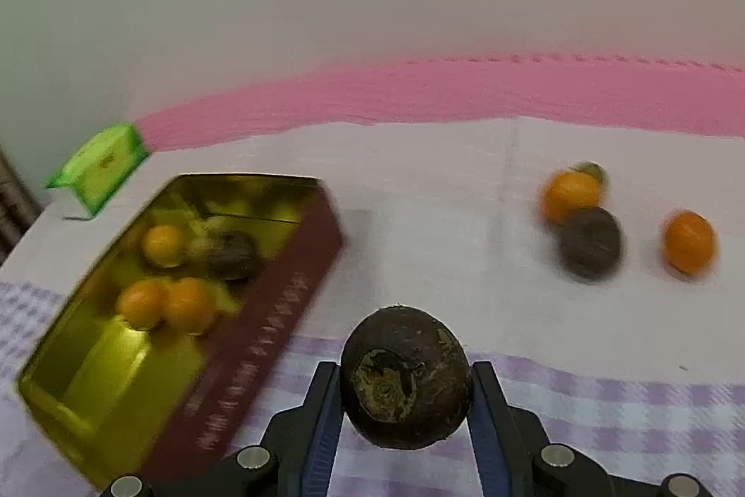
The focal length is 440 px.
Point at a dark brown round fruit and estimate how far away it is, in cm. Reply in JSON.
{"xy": [405, 378], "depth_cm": 10.6}
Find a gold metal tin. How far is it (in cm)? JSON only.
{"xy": [77, 392], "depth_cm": 25.9}
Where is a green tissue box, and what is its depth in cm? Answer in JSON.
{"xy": [108, 166], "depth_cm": 46.0}
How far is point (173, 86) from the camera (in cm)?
60.2
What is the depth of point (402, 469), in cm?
17.1
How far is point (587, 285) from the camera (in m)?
0.237
